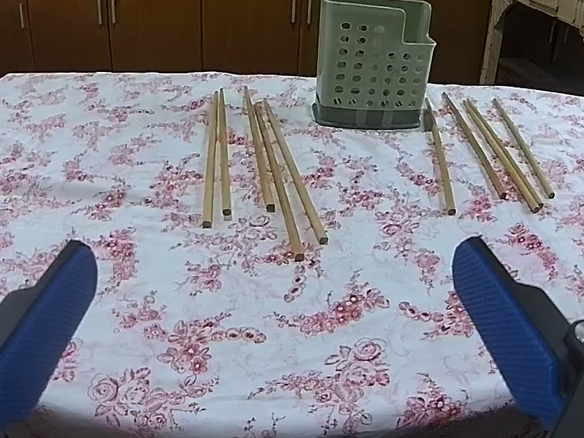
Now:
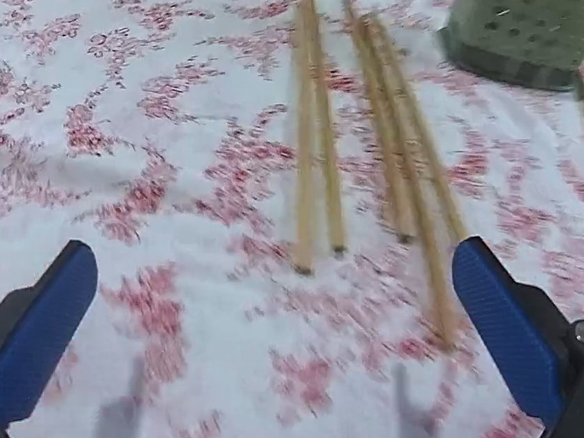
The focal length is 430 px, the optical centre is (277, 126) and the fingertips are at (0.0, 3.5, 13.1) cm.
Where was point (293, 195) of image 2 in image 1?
[201, 194]
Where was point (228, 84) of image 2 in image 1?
[163, 146]
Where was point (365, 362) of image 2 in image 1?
[243, 265]
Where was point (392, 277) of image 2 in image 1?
[261, 227]
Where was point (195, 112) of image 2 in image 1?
[143, 160]
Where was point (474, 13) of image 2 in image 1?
[325, 84]
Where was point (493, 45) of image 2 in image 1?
[343, 103]
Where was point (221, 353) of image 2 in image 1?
[157, 265]
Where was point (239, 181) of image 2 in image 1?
[169, 189]
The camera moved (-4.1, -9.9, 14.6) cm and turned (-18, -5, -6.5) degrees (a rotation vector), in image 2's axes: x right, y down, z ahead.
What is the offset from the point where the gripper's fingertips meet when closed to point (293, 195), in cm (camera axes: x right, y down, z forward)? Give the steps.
In image 1: (201, 194)
Lens distortion: small
Without the rotation = (201, 194) rotated by (18, 5, 6.5) degrees = (240, 51)
Disparity in y = 51 - 195 = -144 px
Pixels from centre = 51 - 126 = -75 px
Depth = (focal length * move down - pixels from centre * move ahead) / disparity = (430 * (-9.9) - (-75) * 14.6) / (-144) = (-4257 - (-1095)) / (-144) = -3162 / (-144) = 22.0 cm
Right of the camera = (x - centre x) * depth / focal length = (293 - 277) * 22.0 / 430 = 0.8 cm
Down from the camera = (y - centre y) * depth / focal length = (195 - 126) * 22.0 / 430 = 3.5 cm
From the fingertips = (right, down, depth) - fingertips = (0.8, 3.5, 22.0) - (0.0, 3.5, 13.1) = (0.8, 0.0, 8.9) cm
If I closed now, would that point be between the fingertips? no
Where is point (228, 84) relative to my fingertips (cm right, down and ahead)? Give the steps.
In image 1: (163, 146)
Lens distortion: small
Without the rotation = (163, 146) rotated by (18, 5, 6.5) degrees = (205, -2)
Disparity in y = -2 - 84 = -86 px
Pixels from centre = -2 - 126 = -128 px
Depth = (focal length * move down - pixels from centre * move ahead) / disparity = (430 * (-9.9) - (-128) * 14.6) / (-86) = (-4257 - (-1868.8)) / (-86) = -2388.2 / (-86) = 27.8 cm
Right of the camera = (x - centre x) * depth / focal length = (228 - 277) * 27.8 / 430 = -3.2 cm
Down from the camera = (y - centre y) * depth / focal length = (84 - 126) * 27.8 / 430 = -2.7 cm
From the fingertips = (right, down, depth) - fingertips = (-3.2, -2.7, 27.8) - (0.0, 3.5, 13.1) = (-3.2, -6.2, 14.7) cm
If I closed now, would that point be between the fingertips? no
